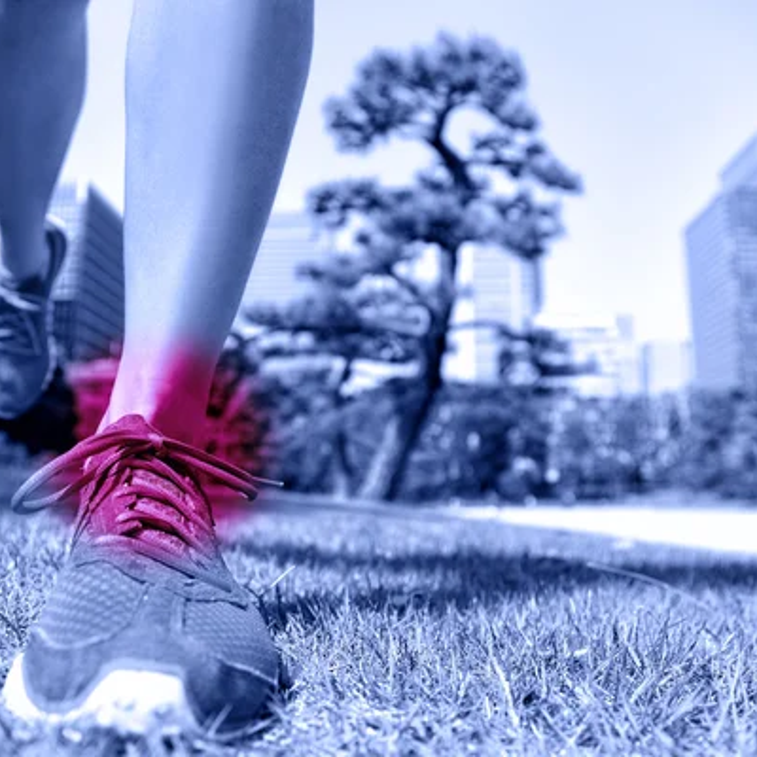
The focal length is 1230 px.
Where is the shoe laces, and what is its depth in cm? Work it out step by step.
Position in the image: (142, 494)
Edge pixels: (35, 474), (282, 485)
Apparent size = sqrt((282 - 35)**2 + (485 - 474)**2) = 247 px
Physical size ~ 11.5 cm
Depth = focal length * physical size / apparent size = 1230 * 11.5 / 247 = 57.3 cm
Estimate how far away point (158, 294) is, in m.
0.587
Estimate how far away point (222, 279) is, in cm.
59.7
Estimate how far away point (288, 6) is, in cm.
62.5
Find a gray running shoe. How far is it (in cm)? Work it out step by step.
Position in the image: (144, 597)
Edge pixels: (122, 419), (163, 725)
Apparent size = sqrt((163 - 122)**2 + (725 - 419)**2) = 309 px
Physical size ~ 12.9 cm
Depth = focal length * physical size / apparent size = 1230 * 12.9 / 309 = 51.3 cm
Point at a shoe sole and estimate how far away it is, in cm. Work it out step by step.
Position in the image: (112, 703)
Edge pixels: (2, 695), (190, 708)
Apparent size = sqrt((190 - 2)**2 + (708 - 695)**2) = 188 px
Physical size ~ 7.1 cm
Depth = focal length * physical size / apparent size = 1230 * 7.1 / 188 = 46.5 cm
